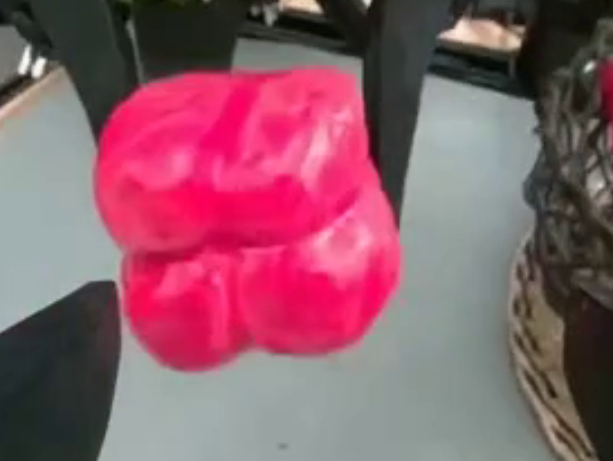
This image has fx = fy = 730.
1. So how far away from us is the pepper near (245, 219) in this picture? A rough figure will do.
14 centimeters
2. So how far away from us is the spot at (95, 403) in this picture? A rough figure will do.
10 centimeters
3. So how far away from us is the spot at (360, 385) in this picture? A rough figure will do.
33 centimeters
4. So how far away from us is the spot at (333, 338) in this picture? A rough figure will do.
15 centimeters
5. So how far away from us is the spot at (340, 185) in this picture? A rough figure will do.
14 centimeters
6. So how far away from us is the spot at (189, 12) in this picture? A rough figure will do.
46 centimeters
